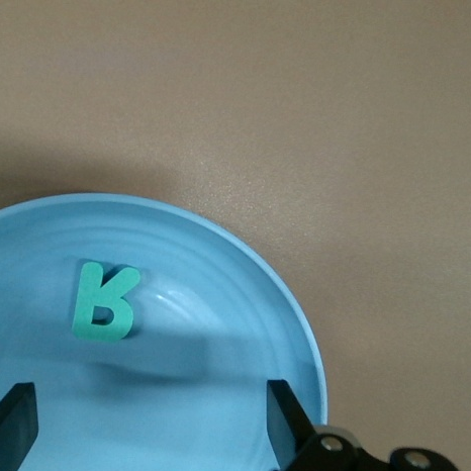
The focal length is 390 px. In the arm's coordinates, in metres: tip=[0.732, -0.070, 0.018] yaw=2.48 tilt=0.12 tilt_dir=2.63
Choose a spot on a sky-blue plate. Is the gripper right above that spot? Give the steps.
Sky-blue plate: at (276, 303)
Where the gripper would land: (150, 372)
Offset right in the image ≈ 0.055 m
Offset up in the image ≈ 0.032 m
Image right, in the arm's axes = (cos(yaw), sin(yaw)) = (cos(2.48), sin(2.48)) = (-0.789, 0.614)
Image up, in the arm's axes = (-sin(yaw), cos(yaw)) = (-0.614, -0.789)
Move = offset right · image right + offset up · image up = 0.055 · (-0.789, 0.614) + 0.032 · (-0.614, -0.789) = (-0.063, 0.009) m
Goal = tip + move = (0.732, -0.070) + (-0.063, 0.009) = (0.669, -0.061) m
Length of the move = √((-0.063)² + 0.009²) = 0.064 m
Lined up (within 0.02 m)? 0.064 ≥ 0.02, so no
